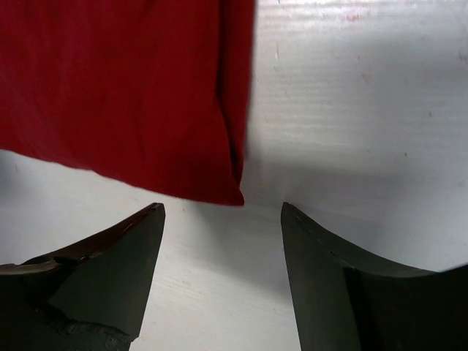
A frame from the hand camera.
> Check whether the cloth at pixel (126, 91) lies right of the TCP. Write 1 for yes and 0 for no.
0
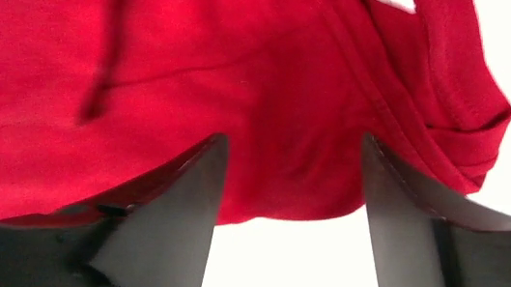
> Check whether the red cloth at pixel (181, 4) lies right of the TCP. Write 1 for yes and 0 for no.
0
